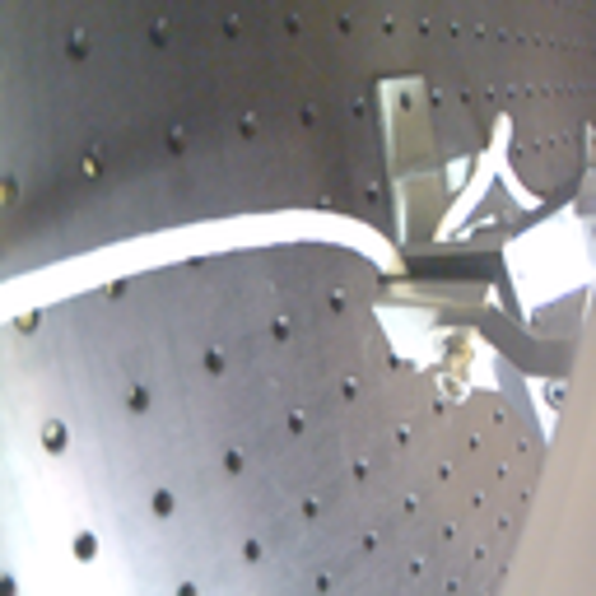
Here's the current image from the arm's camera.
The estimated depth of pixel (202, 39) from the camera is 13.8 centimeters.
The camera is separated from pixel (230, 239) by 11.4 centimeters.
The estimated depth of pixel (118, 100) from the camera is 12.3 centimeters.
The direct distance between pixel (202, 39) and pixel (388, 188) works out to 8.4 centimeters.
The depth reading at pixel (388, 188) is 18.5 centimeters.
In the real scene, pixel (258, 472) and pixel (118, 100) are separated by 9.4 centimeters, point to point.
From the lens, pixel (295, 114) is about 15.8 centimeters away.
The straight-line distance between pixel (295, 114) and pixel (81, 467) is 10.6 centimeters.
